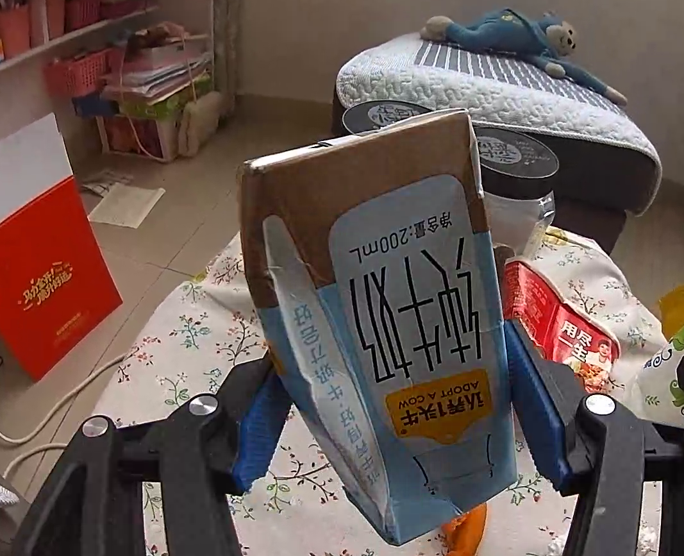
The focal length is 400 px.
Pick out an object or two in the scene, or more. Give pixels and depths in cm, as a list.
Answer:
- red snack packet (564, 326): 30.2 cm

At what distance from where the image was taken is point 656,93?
2.763 feet

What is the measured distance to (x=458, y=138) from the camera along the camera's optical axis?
3.06 inches

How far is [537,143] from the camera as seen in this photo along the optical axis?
1.019ft

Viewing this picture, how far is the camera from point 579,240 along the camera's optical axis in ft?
1.447

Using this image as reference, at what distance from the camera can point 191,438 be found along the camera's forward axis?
0.239ft

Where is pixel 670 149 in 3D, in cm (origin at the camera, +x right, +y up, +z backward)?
(109.7, 40.9, -93.9)

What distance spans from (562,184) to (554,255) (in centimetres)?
20.8

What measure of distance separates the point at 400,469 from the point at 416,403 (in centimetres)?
2.2

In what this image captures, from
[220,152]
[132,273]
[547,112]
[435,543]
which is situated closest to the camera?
[435,543]

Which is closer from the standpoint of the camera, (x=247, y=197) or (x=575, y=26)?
(x=247, y=197)

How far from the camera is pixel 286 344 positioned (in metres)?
0.083

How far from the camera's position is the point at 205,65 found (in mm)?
1033

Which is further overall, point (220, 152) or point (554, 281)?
point (220, 152)

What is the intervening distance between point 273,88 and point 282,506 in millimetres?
1277

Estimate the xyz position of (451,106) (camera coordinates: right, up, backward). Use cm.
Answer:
(16.1, 25.7, -53.7)

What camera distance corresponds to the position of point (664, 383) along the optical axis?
0.130 meters

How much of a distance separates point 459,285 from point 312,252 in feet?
0.114
